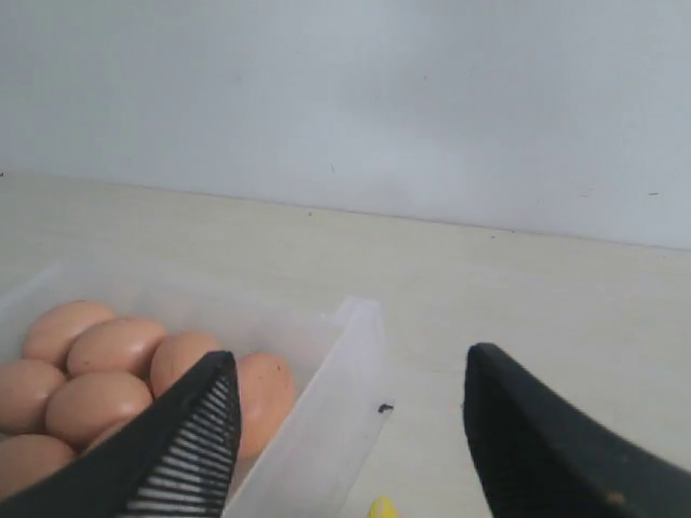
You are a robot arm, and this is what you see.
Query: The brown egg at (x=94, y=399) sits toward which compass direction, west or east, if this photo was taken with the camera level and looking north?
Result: West.
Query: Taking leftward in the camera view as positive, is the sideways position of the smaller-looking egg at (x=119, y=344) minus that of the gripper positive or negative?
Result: Positive.
